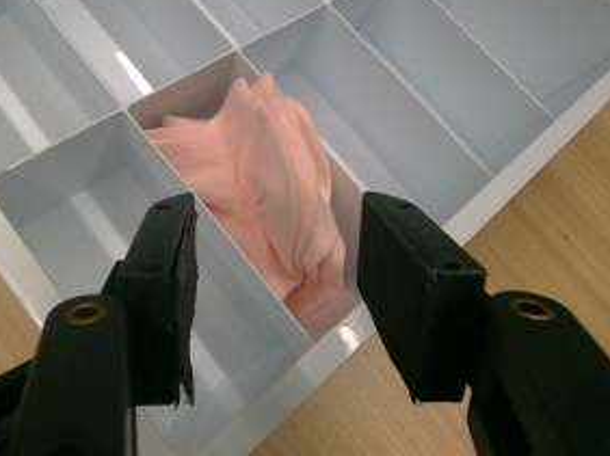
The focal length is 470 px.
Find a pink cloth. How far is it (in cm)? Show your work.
Location: (247, 156)
Edges: (219, 113), (342, 266)
Span in pixels = √((342 − 219)² + (266 − 113)²) = 196 px
Real span ≈ 8.5 cm
Distance = focal length × real span / span in pixels = 470 × 8.5 / 196 = 20.4 cm
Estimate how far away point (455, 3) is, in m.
0.296
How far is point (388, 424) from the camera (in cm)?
21.0
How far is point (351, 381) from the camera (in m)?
0.215
